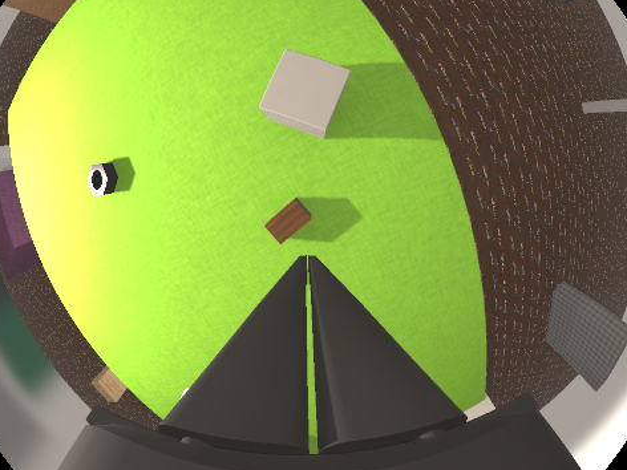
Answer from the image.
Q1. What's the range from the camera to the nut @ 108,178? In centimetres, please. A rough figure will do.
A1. About 20 cm.

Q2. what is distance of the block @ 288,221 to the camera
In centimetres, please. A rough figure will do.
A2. 21 cm, roughly.

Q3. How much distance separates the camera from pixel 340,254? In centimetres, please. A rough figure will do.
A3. The depth is 24 cm.

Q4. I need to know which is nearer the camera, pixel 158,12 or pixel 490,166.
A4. That would be pixel 158,12.

